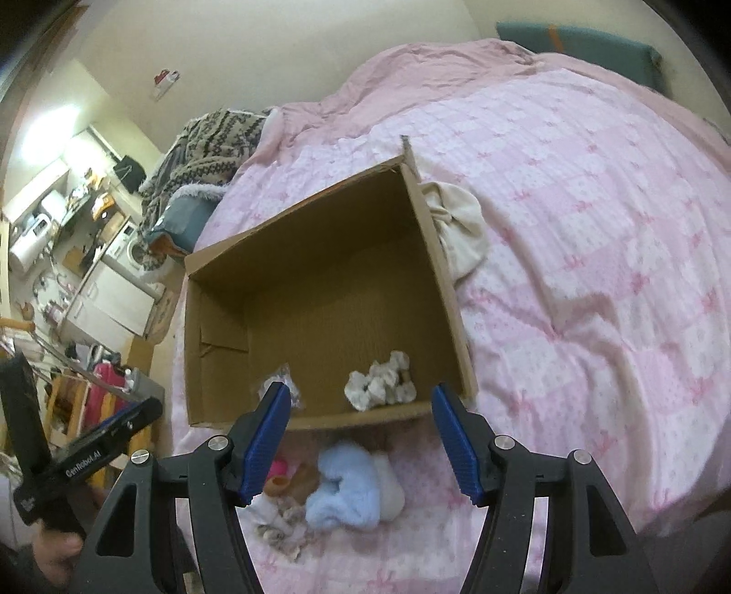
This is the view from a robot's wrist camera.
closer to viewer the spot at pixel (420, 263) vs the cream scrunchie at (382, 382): cream scrunchie at (382, 382)
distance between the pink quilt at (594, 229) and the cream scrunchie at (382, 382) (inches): 11.5
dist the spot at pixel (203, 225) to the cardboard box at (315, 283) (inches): 20.0
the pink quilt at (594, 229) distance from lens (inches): 8.9
